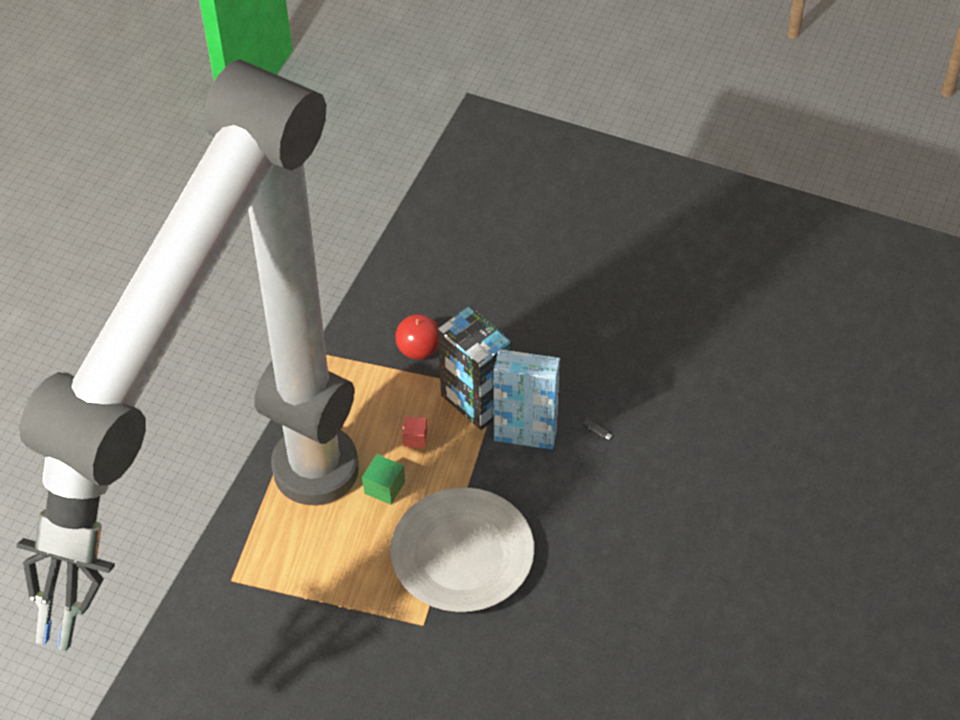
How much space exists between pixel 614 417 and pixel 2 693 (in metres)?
1.257

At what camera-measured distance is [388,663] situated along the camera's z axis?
2.420 metres

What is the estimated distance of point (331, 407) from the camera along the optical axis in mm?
2420

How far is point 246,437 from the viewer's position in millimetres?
3467

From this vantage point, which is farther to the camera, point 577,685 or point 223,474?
point 223,474

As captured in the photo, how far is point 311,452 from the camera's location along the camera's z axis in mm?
2504

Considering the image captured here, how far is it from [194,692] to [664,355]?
87.3cm

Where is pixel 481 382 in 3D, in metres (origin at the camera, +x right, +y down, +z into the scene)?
(0.002, 0.032, 2.550)

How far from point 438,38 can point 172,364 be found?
107.5cm

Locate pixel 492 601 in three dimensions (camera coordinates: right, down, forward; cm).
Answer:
(1.7, 33.3, 245.0)

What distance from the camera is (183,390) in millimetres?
3536

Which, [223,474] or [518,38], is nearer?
[223,474]

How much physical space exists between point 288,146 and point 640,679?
0.895m

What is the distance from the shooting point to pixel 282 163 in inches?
78.69

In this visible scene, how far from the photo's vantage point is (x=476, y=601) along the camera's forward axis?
245.6 cm

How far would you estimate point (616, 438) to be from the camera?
263.7 centimetres

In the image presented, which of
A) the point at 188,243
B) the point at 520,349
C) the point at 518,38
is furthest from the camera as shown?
the point at 518,38

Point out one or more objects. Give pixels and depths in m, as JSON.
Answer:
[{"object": "block", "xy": [415, 432], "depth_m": 2.606}, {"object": "box", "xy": [470, 364], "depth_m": 2.537}]
